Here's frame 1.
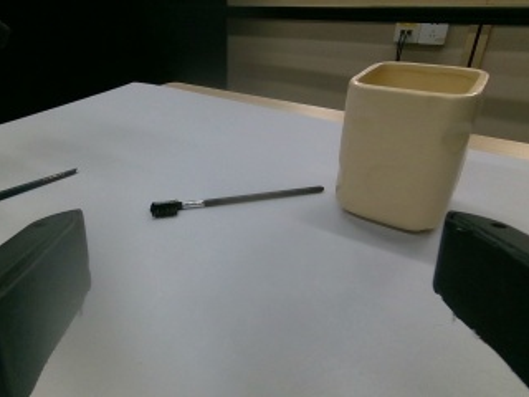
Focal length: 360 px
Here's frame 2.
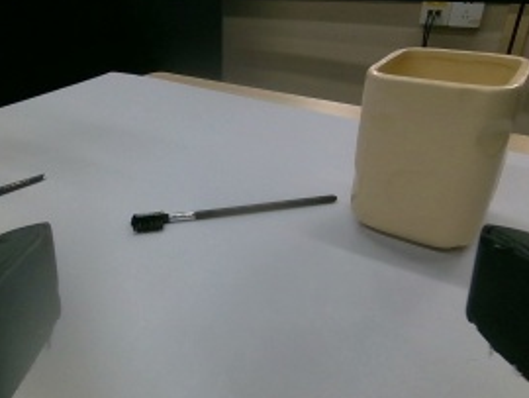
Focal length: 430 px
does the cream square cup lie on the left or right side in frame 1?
Right.
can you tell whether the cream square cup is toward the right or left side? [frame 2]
Right.
